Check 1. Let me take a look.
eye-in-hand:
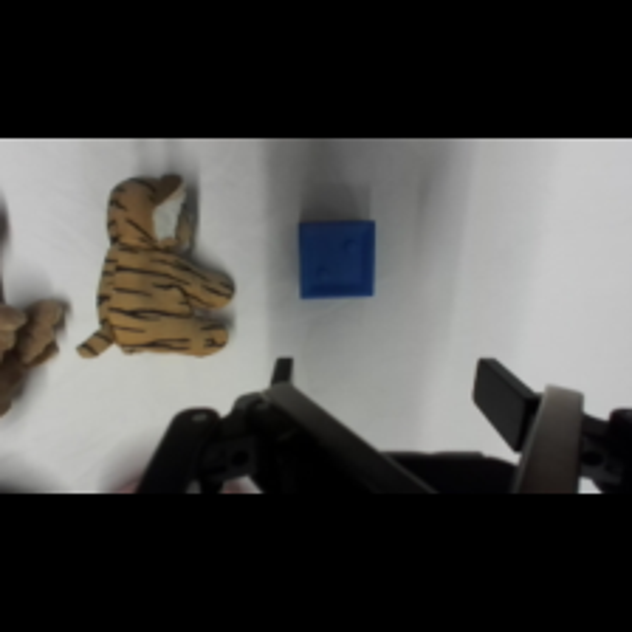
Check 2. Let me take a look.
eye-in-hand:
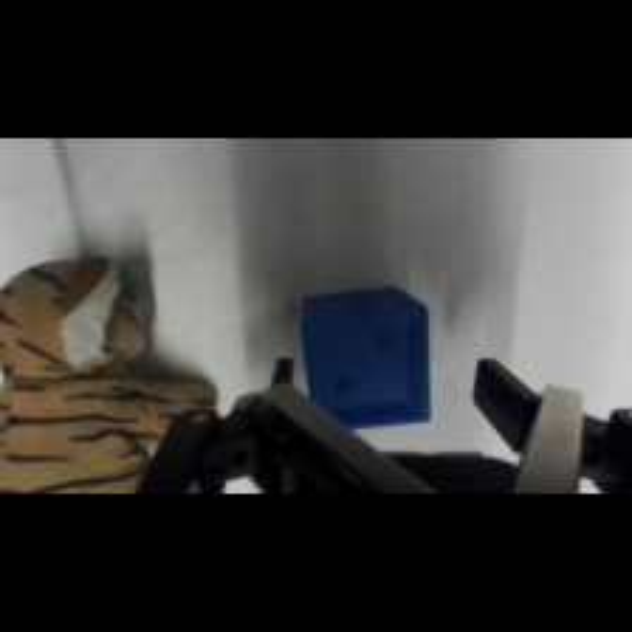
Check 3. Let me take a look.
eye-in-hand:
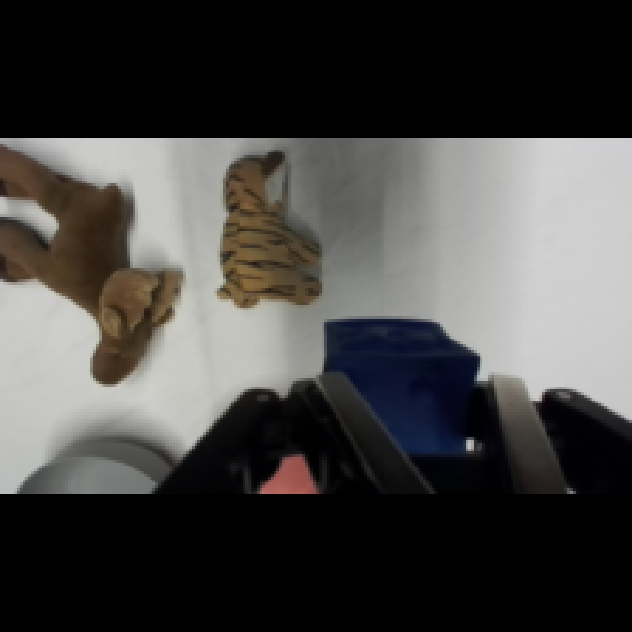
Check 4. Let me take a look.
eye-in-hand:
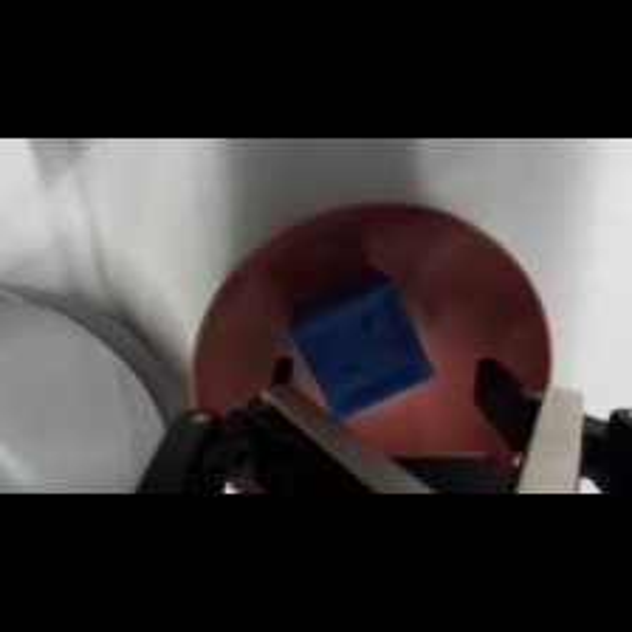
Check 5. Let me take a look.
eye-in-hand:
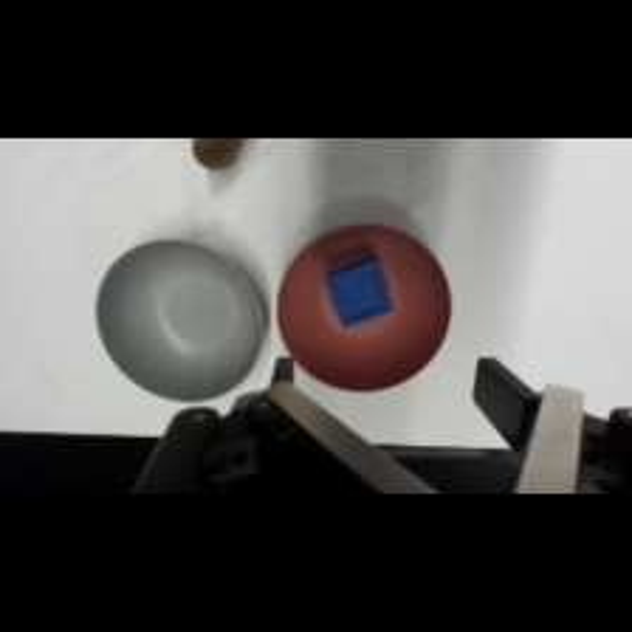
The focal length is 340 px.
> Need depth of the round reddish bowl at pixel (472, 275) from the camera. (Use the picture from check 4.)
Approximately 17.4cm.
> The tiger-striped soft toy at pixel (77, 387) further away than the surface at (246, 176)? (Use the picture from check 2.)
no
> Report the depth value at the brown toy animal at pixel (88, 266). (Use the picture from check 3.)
The camera is 30.2cm from the brown toy animal at pixel (88, 266).
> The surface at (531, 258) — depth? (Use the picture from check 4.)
21.4cm or so.
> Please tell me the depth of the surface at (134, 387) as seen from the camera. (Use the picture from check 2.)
It's roughly 16.3cm from the lens.
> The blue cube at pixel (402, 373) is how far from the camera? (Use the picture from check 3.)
Estimated at 12.7cm.
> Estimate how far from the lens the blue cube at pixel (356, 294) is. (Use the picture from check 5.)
Roughly 35.2cm from the viewpoint.
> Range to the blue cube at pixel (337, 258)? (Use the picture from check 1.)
The blue cube at pixel (337, 258) sits about 25.1cm away.
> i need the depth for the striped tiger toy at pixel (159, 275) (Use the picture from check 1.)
Roughly 23.9cm from the viewpoint.
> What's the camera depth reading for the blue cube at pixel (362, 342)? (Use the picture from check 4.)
Somewhere near 17.2cm.
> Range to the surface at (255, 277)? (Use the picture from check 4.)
The surface at (255, 277) sits about 16.7cm away.
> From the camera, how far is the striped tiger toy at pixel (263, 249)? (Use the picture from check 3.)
Depth: 28.6cm.
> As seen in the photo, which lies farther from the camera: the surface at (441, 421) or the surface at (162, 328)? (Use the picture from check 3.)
Farther: the surface at (162, 328)
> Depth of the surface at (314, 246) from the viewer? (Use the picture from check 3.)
Approximately 32.7cm.
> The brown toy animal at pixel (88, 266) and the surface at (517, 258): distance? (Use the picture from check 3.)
Straight line: 41.4cm.
